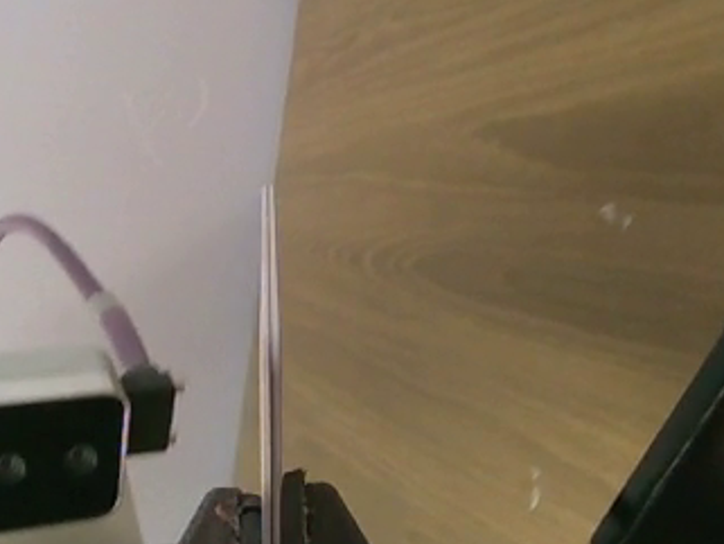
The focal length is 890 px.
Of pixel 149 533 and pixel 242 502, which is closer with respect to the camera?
pixel 242 502

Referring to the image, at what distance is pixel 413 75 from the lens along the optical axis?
1.794 ft

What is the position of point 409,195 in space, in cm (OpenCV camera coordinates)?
(2.7, -4.6, 53.3)

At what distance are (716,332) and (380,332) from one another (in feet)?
0.853

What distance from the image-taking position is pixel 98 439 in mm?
223

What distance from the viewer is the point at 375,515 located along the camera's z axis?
0.523m

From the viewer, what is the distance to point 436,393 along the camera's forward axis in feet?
1.565

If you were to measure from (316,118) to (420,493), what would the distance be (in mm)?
336

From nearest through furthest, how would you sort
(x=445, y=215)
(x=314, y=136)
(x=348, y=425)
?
1. (x=445, y=215)
2. (x=348, y=425)
3. (x=314, y=136)

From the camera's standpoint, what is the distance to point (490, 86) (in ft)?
1.519

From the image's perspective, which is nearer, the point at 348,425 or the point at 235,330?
the point at 348,425

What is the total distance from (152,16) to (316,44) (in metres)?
0.162

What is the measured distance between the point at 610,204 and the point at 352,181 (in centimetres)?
27.5

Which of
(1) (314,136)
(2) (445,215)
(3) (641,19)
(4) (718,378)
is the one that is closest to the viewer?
(4) (718,378)

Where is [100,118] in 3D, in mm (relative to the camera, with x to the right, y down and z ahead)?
(-233, -136, 760)

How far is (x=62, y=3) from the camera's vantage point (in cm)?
73.8

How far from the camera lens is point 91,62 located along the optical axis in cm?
75.3

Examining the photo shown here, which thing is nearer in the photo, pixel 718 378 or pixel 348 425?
pixel 718 378

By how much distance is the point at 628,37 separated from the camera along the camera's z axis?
36.9cm

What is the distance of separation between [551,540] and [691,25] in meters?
0.210

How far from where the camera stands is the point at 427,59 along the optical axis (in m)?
0.533

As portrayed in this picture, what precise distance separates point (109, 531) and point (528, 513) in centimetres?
21.0

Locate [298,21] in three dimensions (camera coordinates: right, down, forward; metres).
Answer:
(-0.057, -0.223, 0.774)
